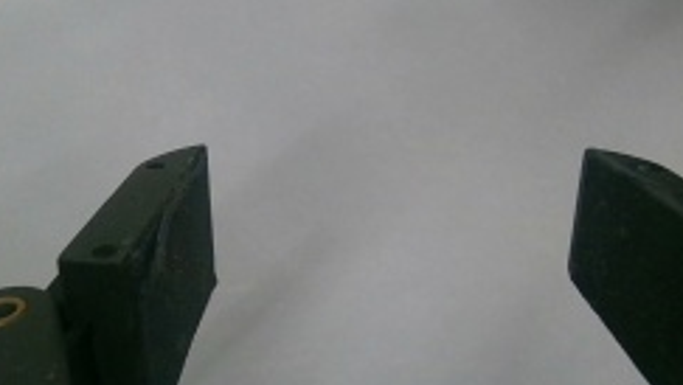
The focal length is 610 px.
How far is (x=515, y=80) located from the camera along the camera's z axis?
21.1 centimetres

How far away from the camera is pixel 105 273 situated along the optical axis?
0.070 m

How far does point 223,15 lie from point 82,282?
13.5cm

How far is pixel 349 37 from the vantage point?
198 mm

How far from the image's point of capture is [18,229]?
0.145 meters

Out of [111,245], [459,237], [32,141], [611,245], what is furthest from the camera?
[459,237]

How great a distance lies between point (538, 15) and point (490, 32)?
0.025m

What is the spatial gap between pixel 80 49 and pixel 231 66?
43 millimetres

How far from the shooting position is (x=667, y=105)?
22.7 cm

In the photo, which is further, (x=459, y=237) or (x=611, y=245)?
(x=459, y=237)

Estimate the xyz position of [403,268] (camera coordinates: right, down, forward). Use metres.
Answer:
(0.017, 0.021, 0.169)

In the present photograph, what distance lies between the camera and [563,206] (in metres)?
0.194

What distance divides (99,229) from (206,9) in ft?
0.417

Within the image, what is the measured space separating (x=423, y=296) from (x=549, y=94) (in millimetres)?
92

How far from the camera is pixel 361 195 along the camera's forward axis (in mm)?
175

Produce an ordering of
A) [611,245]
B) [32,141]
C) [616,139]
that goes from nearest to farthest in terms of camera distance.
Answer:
[611,245] → [32,141] → [616,139]

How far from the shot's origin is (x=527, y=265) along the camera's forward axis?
0.593 feet

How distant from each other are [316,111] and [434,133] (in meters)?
0.038

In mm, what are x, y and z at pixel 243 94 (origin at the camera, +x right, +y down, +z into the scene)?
(-29, -29, 178)

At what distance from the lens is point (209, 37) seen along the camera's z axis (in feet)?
0.601

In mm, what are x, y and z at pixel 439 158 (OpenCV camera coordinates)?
(30, -10, 188)

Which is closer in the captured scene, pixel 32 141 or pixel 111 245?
pixel 111 245
